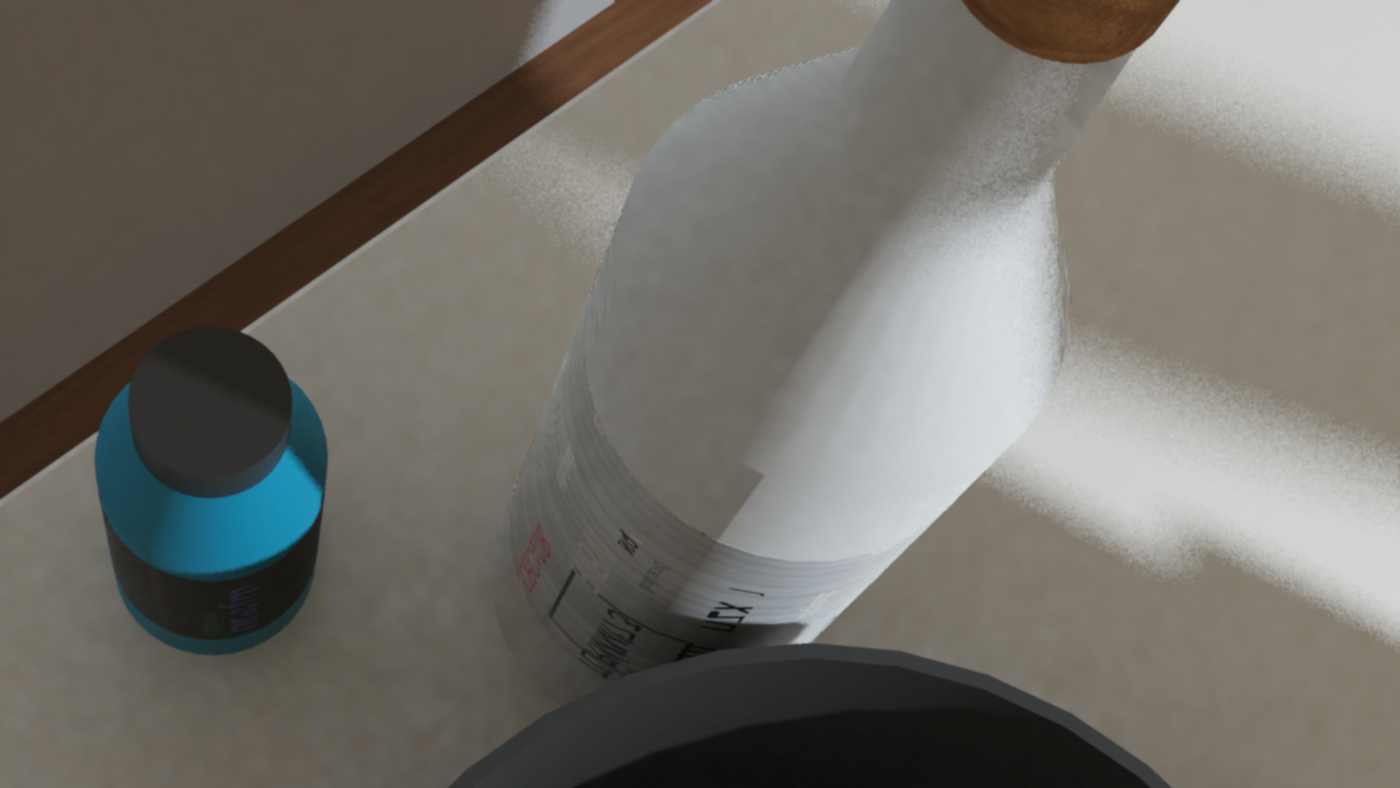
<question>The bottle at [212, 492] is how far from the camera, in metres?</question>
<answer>0.407</answer>
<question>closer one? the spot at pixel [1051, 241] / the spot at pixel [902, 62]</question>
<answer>spot at pixel [902, 62]</answer>
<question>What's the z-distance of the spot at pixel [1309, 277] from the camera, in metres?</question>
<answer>0.588</answer>
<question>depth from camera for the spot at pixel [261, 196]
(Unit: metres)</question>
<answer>1.204</answer>
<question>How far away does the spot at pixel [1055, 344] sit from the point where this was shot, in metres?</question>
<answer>0.343</answer>
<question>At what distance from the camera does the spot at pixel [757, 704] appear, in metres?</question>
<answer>0.433</answer>
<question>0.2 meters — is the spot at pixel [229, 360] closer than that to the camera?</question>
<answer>No</answer>
